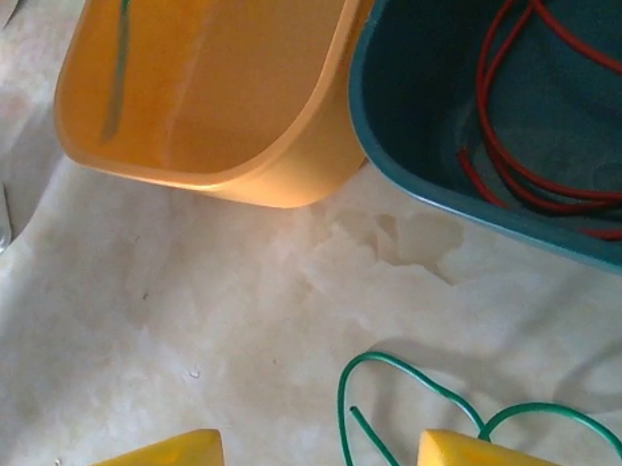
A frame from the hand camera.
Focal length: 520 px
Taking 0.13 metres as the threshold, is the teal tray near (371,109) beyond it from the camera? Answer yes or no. yes
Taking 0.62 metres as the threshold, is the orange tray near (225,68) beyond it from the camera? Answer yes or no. no
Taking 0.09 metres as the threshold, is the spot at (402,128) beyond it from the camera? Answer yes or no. yes
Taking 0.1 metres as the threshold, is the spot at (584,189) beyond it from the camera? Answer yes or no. yes
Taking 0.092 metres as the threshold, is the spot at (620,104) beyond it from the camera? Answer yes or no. yes
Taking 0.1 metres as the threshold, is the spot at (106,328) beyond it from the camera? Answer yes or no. yes
